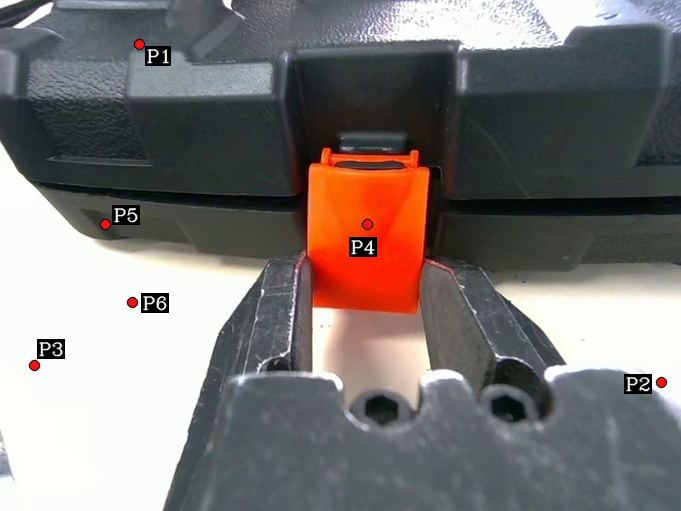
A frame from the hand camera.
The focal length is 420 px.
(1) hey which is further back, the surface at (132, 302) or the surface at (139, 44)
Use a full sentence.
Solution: As for the surface at (132, 302) and the surface at (139, 44), the farther away is the surface at (132, 302).
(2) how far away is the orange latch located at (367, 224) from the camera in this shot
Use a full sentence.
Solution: The distance from the camera to the orange latch located at (367, 224) is 9.5 cm.
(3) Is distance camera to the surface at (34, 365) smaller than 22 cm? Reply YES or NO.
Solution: YES.
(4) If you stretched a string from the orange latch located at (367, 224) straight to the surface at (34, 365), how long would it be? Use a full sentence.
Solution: The distance separating the orange latch located at (367, 224) and the surface at (34, 365) is roughly 10.2 cm.
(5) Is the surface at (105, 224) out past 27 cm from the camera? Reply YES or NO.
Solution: NO.
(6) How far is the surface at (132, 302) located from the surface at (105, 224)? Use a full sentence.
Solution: The segment joining the surface at (132, 302) and the surface at (105, 224) has a length of 2.8 cm.
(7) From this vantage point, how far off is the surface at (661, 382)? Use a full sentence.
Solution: The estimated depth of the surface at (661, 382) from the camera is 10.2 cm.
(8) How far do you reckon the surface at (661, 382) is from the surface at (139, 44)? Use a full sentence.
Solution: In the real scene, the surface at (661, 382) and the surface at (139, 44) are separated by 15.3 cm, point to point.
